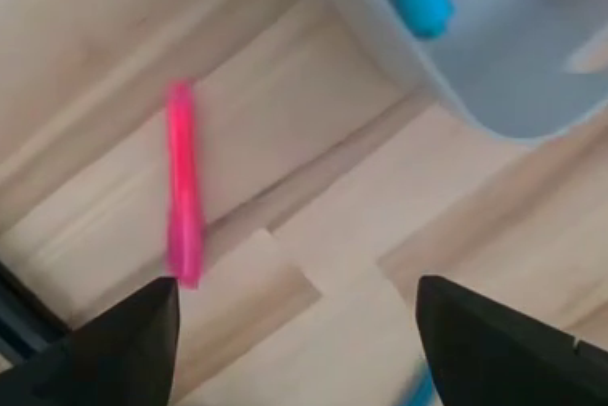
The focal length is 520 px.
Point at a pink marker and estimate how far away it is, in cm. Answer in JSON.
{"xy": [185, 207], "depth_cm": 22.2}
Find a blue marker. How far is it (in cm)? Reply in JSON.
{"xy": [424, 7], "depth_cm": 19.5}
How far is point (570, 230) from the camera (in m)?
0.25
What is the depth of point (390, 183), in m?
0.23
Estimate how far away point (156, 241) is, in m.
0.23
